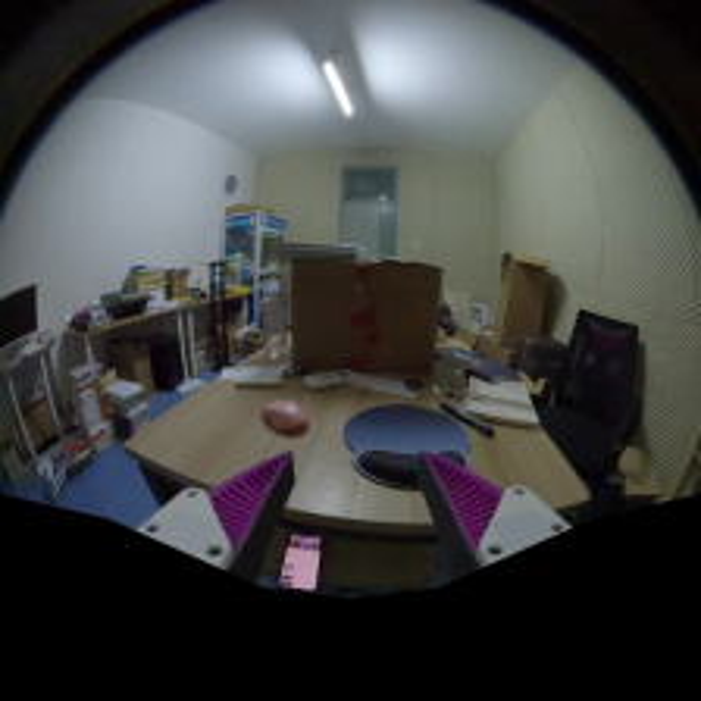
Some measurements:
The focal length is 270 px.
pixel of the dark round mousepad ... [402, 436]
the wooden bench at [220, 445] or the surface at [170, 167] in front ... The wooden bench at [220, 445].
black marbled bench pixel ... Black marbled bench not found.
